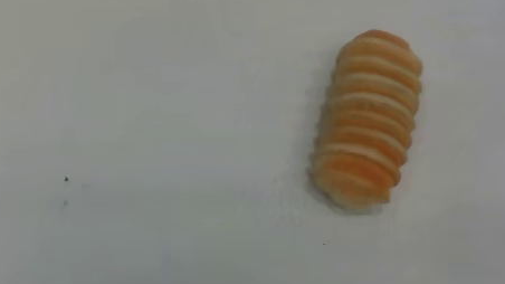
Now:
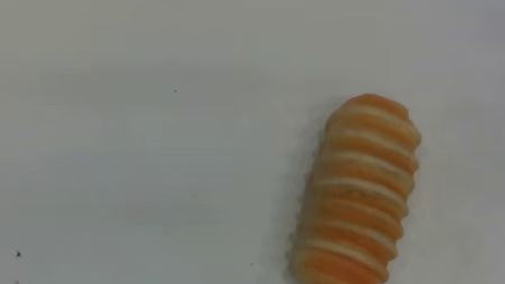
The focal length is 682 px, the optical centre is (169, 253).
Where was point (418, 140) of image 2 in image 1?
[419, 67]
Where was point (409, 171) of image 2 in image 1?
[414, 91]
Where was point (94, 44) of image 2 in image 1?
[126, 9]
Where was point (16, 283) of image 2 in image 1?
[64, 202]
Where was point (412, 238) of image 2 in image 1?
[421, 153]
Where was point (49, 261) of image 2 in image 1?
[93, 183]
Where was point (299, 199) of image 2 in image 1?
[316, 125]
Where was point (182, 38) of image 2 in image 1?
[204, 1]
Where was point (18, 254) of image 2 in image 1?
[65, 179]
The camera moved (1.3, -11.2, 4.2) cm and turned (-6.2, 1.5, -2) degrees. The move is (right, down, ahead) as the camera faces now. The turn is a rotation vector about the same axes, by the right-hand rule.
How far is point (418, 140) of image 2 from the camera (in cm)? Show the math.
In image 1: (419, 67)
Lens distortion: small
With the camera's turn undone = (419, 67) rotated by (6.2, -1.5, 2) degrees = (415, -4)
Disparity in y = -4 - 140 = -144 px
Pixels from centre = -4 - 253 = -257 px
Depth = (focal length * move down - pixels from centre * move ahead) / disparity = (682 * (-11.2) - (-257) * 4.2) / (-144) = (-7638.4 - (-1079.4)) / (-144) = -6559 / (-144) = 45.5 cm
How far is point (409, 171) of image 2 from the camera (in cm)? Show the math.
In image 1: (414, 91)
Lens distortion: small
With the camera's turn undone = (414, 91) rotated by (6.2, -1.5, 2) degrees = (408, 21)
Disparity in y = 21 - 171 = -150 px
Pixels from centre = 21 - 253 = -232 px
Depth = (focal length * move down - pixels from centre * move ahead) / disparity = (682 * (-11.2) - (-232) * 4.2) / (-150) = (-7638.4 - (-974.4)) / (-150) = -6664 / (-150) = 44.4 cm
